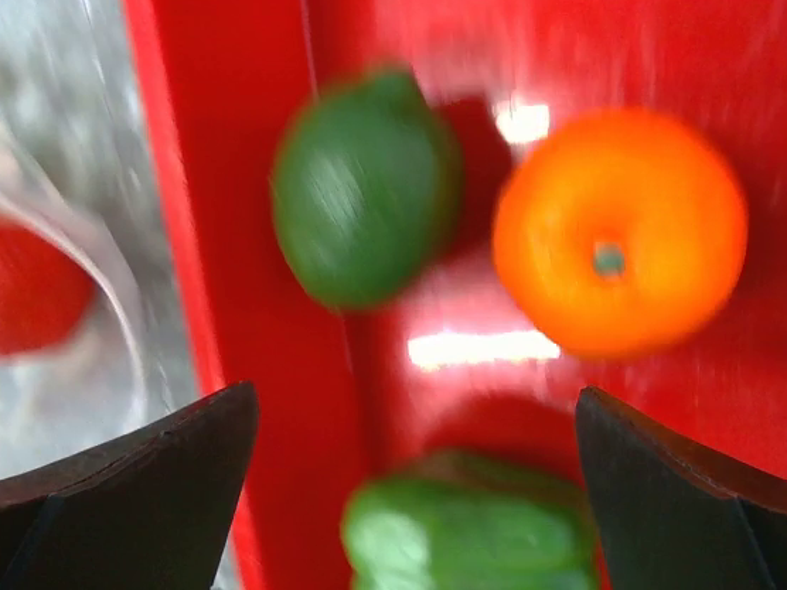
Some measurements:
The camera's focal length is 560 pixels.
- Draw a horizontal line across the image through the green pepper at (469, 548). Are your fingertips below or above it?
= above
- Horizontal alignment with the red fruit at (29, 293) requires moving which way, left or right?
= left
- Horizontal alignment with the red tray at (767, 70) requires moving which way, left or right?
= right
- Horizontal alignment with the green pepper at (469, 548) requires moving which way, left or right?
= right
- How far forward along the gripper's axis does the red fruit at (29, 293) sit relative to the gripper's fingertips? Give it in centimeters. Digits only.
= 9.5
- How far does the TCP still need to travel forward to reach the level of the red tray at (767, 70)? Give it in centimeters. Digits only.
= 9.3
